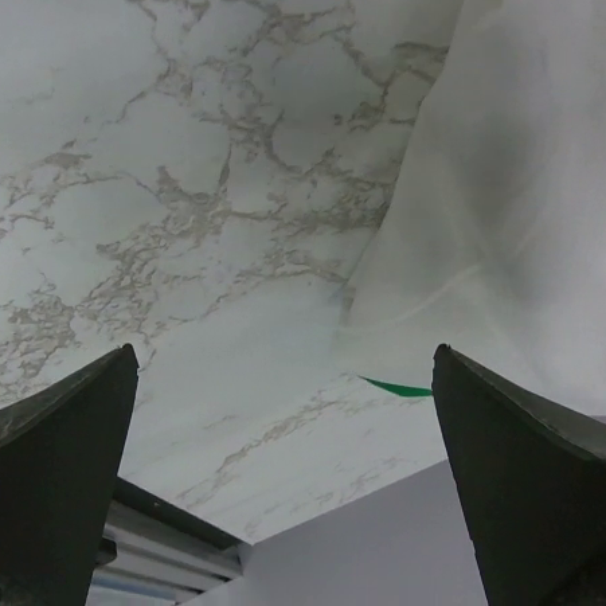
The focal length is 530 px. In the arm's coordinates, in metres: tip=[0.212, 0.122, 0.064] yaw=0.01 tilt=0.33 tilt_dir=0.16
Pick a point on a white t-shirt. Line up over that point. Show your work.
White t-shirt: pixel (574, 190)
Where the gripper would land: (233, 237)
Gap right in the picture ≈ 0.086 m
Gap up in the picture ≈ 0.036 m
Picture right, in the arm's axes = (cos(yaw), sin(yaw)) = (cos(0.01), sin(0.01)) = (1.000, 0.010)
Picture up, in the arm's axes = (-sin(yaw), cos(yaw)) = (-0.010, 1.000)
Move = gap right × picture right + gap up × picture up = 0.086 × (1.000, 0.010) + 0.036 × (-0.010, 1.000) = (0.086, 0.037) m
New position = tip + move = (0.212, 0.122) + (0.086, 0.037) = (0.298, 0.159) m
Distance to move = √(0.086² + 0.037²) = 0.094 m
Already lined up (within 0.02 m)? 0.094 ≥ 0.02, so no
